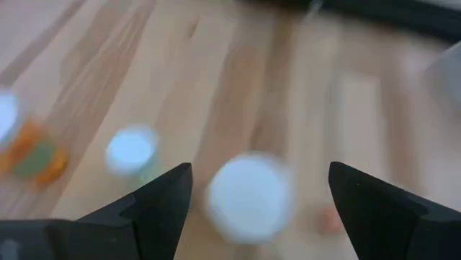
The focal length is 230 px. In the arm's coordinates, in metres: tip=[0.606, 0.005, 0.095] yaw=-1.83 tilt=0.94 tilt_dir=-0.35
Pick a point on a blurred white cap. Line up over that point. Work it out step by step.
Blurred white cap: pixel (251, 196)
Spot straight below the gripper: (245, 186)
Offset right in the picture ≈ 0.003 m
Offset up in the picture ≈ -0.006 m
Picture right, in the arm's axes = (cos(yaw), sin(yaw)) = (cos(-1.83), sin(-1.83)) = (-0.256, -0.967)
Picture up, in the arm's axes = (-sin(yaw), cos(yaw)) = (0.967, -0.256)
Move = offset right × picture right + offset up × picture up = 0.003 × (-0.256, -0.967) + (-0.006) × (0.967, -0.256) = (-0.007, -0.001) m
Goal = tip + move = (0.606, 0.005) + (-0.007, -0.001) = (0.599, 0.004) m
Length of the move = √((-0.007)² + (-0.001)²) = 0.007 m
Already lined up (within 0.02 m)? 0.007 < 0.02, so yes
